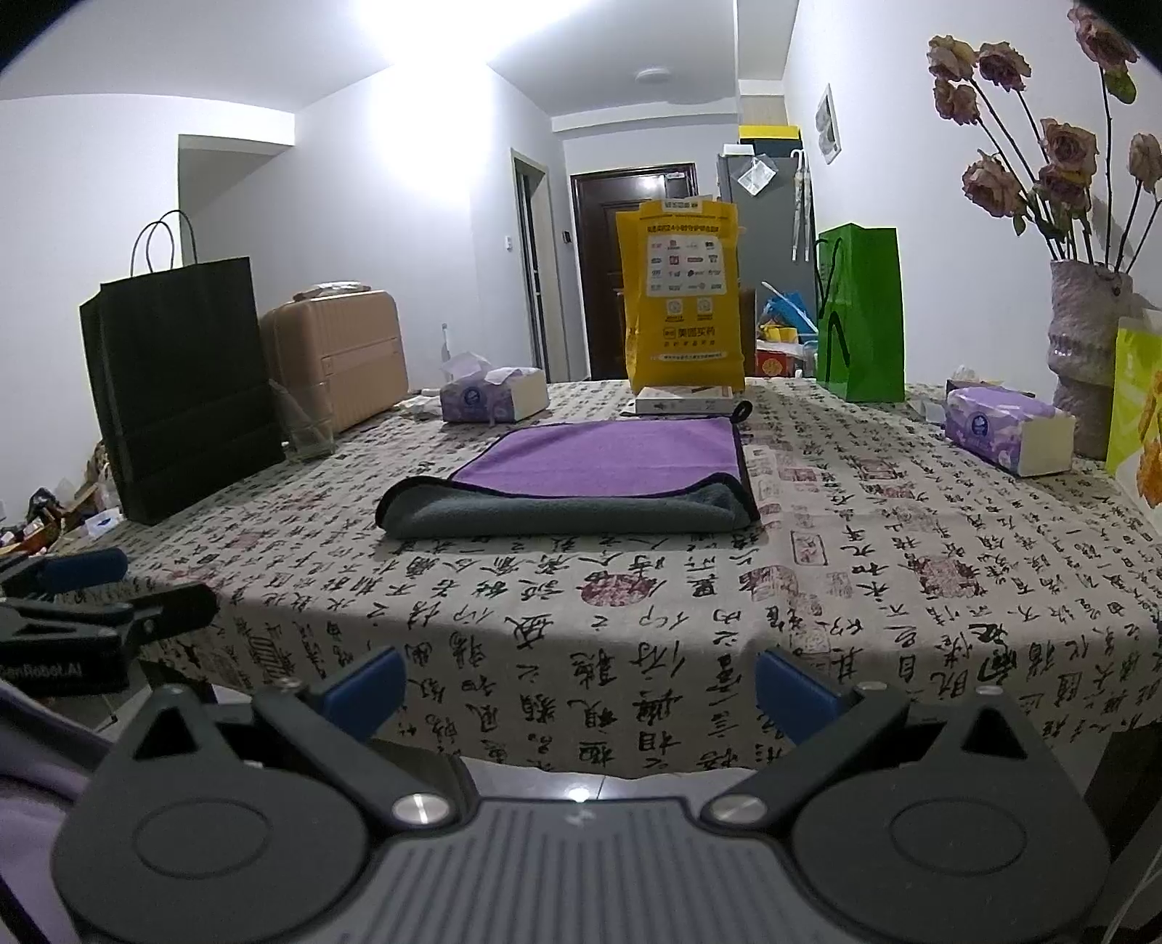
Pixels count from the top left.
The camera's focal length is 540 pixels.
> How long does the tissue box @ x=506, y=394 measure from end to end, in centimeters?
16.1 cm
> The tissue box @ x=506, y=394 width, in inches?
2.9 in
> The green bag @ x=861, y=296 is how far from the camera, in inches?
25.4 in
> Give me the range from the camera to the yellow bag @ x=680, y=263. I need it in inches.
27.7 in
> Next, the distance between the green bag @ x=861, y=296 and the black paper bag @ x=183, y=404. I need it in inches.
37.0 in
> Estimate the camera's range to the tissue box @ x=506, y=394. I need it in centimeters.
72.3 cm
